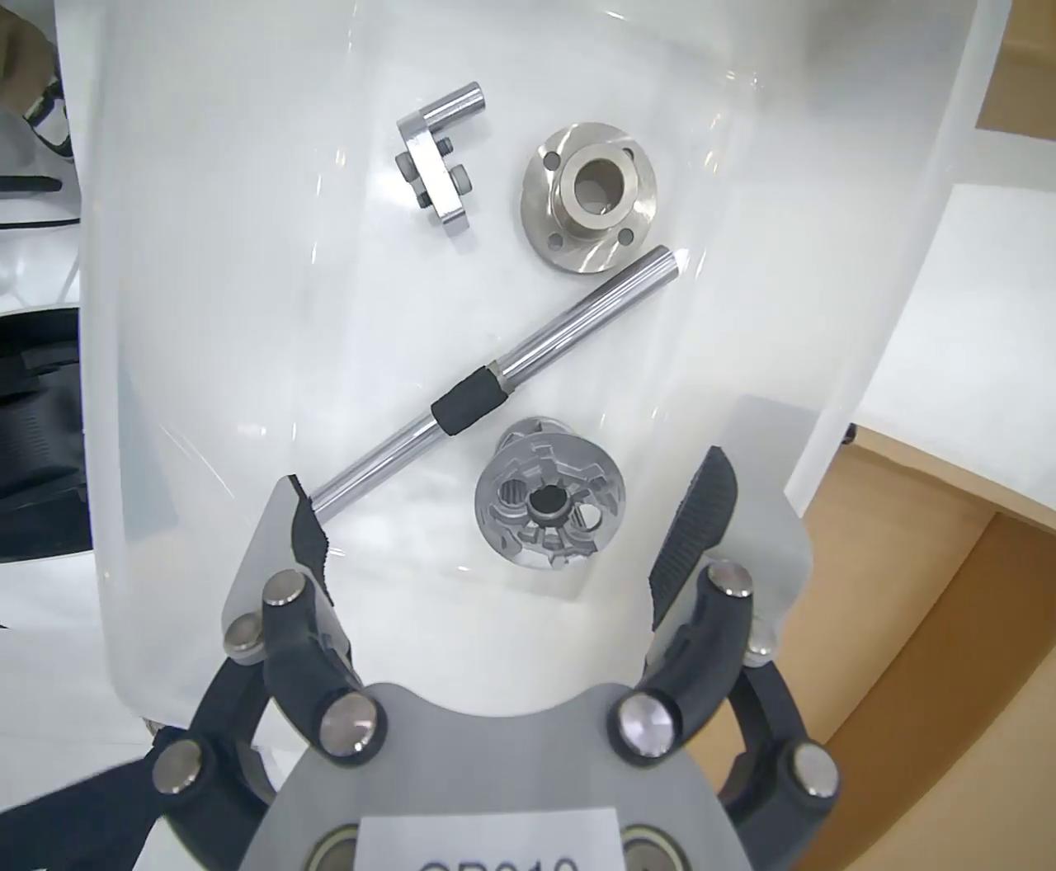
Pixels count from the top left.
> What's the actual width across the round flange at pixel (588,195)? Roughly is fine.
6 cm
